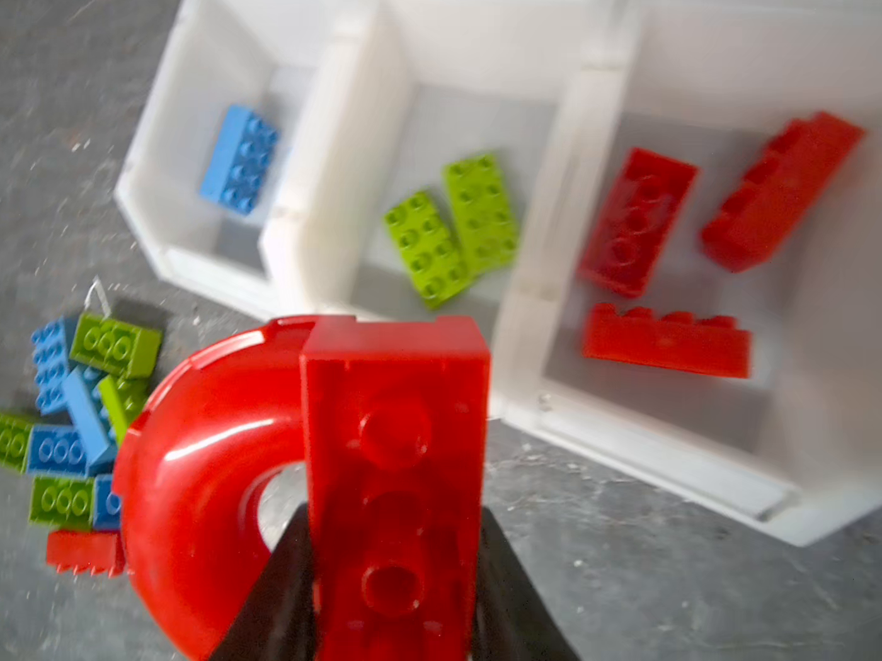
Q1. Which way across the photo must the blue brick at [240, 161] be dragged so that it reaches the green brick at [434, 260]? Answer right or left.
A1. Right

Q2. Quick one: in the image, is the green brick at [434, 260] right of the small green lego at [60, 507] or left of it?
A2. Right

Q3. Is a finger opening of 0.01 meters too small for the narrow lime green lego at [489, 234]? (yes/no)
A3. Yes

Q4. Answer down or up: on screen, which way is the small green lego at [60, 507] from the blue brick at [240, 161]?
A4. Down

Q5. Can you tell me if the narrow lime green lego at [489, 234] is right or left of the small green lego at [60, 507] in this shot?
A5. Right

